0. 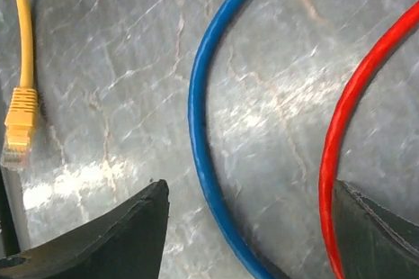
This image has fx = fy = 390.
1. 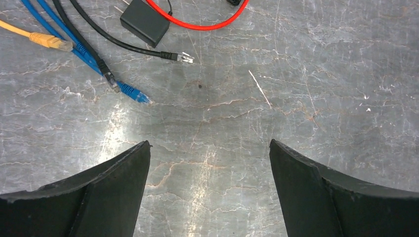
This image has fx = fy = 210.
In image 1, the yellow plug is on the left.
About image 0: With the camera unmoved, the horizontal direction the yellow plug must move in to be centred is right.
